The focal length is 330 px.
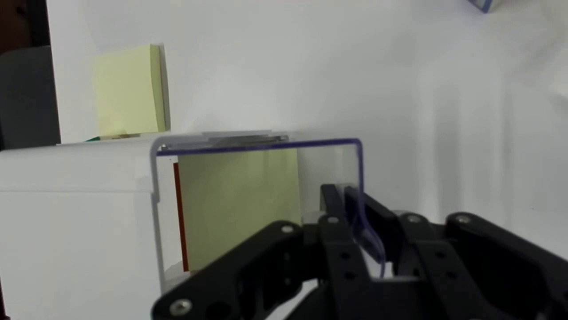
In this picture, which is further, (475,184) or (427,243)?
(475,184)

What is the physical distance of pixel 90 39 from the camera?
332mm

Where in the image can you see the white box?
(77, 236)

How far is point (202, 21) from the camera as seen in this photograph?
269 millimetres

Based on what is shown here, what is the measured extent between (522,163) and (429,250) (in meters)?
0.13

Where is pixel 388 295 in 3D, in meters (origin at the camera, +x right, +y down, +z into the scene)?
(0.028, 0.036, 0.089)

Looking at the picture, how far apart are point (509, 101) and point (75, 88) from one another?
390 mm

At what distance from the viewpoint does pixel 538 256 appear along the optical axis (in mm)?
102

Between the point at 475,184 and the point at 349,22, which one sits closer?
the point at 475,184

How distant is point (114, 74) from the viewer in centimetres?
31.3

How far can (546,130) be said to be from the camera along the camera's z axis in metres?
0.18

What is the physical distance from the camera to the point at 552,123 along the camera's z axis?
0.582 feet

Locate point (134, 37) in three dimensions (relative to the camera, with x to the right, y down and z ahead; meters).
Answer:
(-0.142, -0.116, 0.304)

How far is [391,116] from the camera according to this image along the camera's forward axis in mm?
213

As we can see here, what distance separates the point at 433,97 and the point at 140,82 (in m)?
0.25

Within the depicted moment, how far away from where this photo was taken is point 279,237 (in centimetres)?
11.5

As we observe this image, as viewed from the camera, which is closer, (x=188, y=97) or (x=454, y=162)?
(x=454, y=162)

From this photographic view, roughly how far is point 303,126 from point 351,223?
102 millimetres
